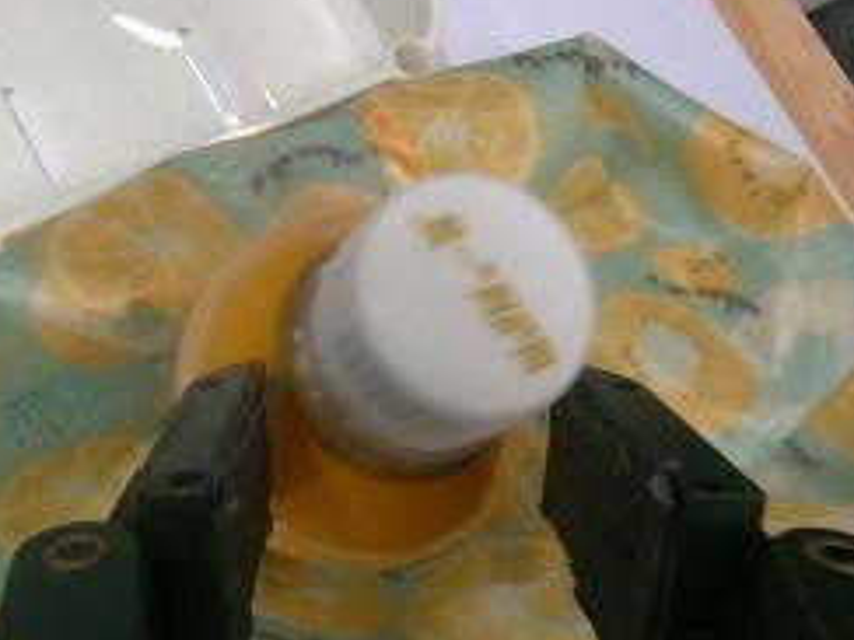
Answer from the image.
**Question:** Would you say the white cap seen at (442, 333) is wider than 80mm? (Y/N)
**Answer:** N

